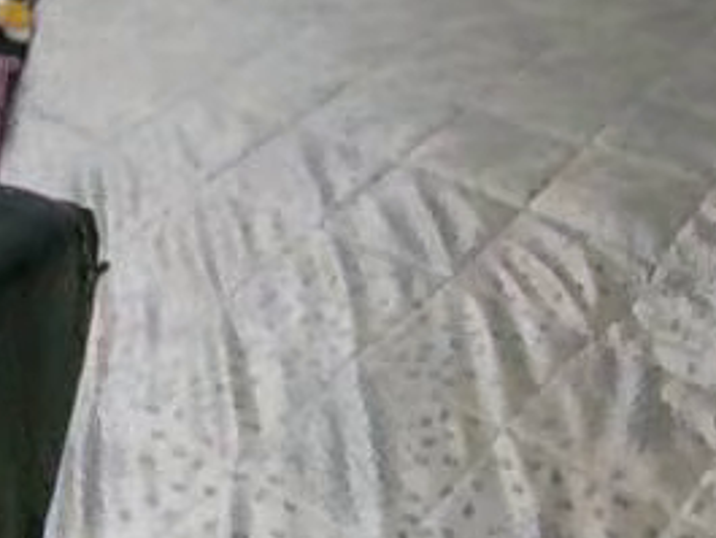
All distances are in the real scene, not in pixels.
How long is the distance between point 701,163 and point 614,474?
300mm

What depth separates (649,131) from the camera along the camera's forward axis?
2.643ft

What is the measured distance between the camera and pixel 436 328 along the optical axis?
2.105 ft

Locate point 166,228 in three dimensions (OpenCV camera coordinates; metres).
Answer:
(-0.124, -0.027, 0.713)

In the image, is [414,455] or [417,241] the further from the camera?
[417,241]

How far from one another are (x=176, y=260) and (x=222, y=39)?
0.298m

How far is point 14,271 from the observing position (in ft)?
0.267

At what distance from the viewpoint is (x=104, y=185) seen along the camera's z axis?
75.0 cm

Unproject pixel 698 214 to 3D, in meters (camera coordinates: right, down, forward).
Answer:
(0.225, -0.036, 0.726)

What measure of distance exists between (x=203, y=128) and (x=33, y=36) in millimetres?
218

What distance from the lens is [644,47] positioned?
908 mm

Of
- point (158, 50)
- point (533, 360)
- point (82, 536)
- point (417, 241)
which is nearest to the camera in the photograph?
point (82, 536)

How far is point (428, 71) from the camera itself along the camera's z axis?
0.872 meters

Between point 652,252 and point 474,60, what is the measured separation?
266mm

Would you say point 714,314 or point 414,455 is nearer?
point 414,455

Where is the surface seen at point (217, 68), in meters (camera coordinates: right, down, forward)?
(-0.113, -0.161, 0.875)

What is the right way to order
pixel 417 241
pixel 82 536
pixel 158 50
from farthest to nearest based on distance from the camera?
pixel 158 50, pixel 417 241, pixel 82 536

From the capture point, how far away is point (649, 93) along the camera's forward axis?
84.8cm

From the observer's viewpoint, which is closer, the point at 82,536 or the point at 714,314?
the point at 82,536

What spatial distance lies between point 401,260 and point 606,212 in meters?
0.147

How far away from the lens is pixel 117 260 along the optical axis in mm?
686

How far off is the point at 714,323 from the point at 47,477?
0.599 m

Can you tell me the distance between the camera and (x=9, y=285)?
0.080 metres
